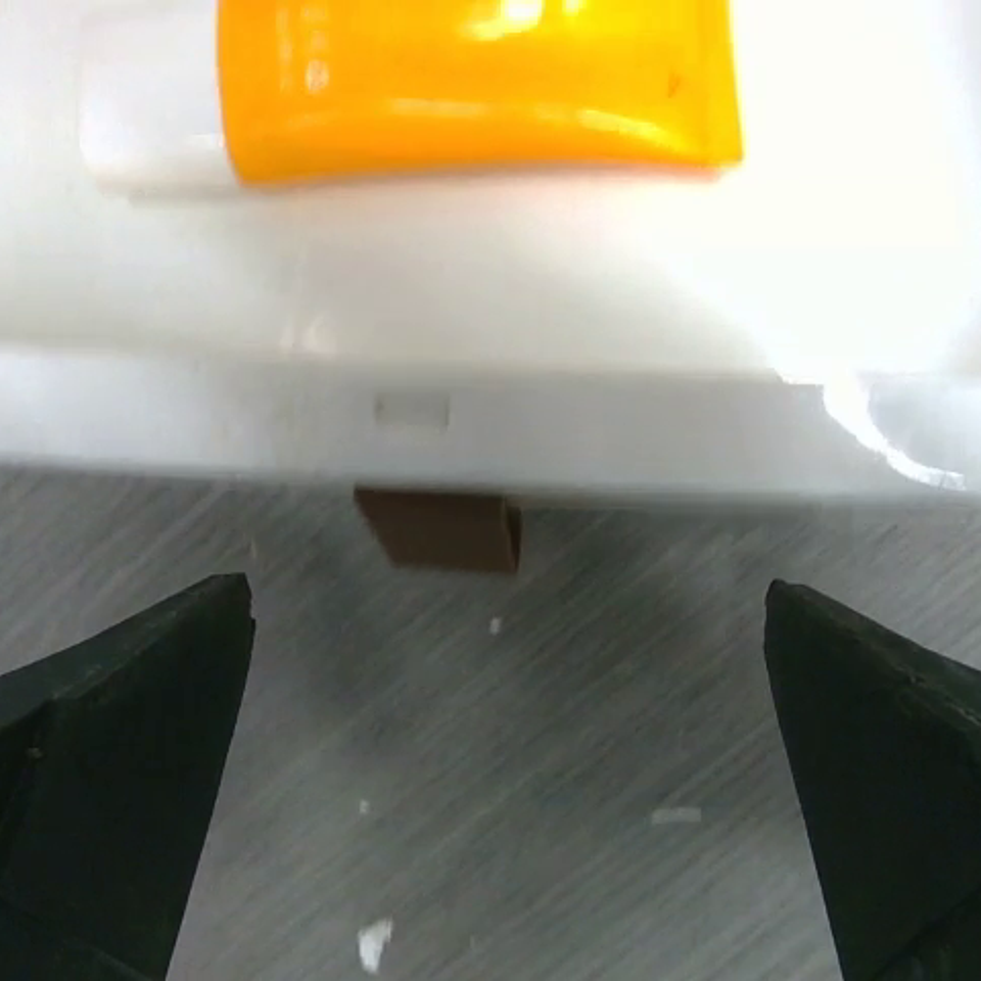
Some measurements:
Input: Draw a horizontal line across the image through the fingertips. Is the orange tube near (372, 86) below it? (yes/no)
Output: no
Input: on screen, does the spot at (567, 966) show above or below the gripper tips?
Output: below
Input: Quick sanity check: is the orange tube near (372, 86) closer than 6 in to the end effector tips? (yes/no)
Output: yes
